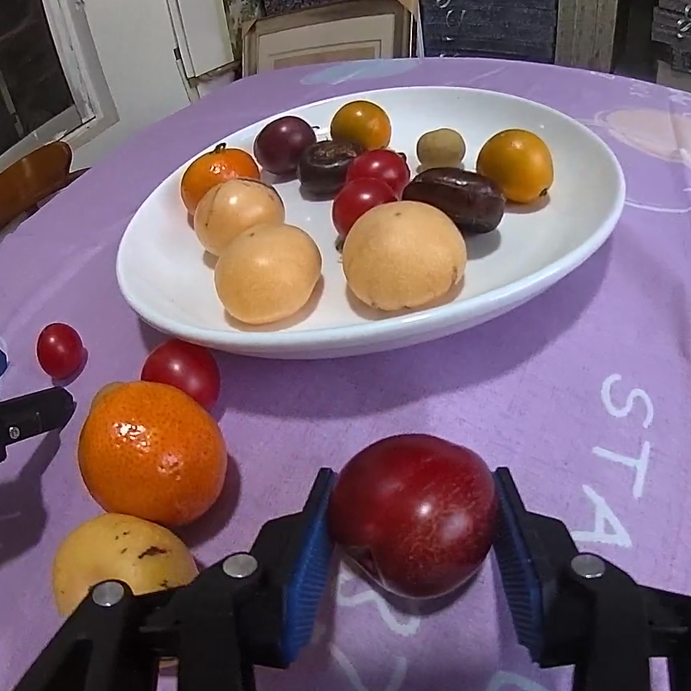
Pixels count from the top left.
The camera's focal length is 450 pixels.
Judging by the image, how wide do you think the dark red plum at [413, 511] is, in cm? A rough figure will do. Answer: 4 cm
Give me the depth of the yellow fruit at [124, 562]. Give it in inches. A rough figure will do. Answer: 3 in
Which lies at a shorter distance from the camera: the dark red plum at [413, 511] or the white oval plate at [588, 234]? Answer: The dark red plum
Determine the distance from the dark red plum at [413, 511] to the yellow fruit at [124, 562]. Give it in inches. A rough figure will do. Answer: 3 in
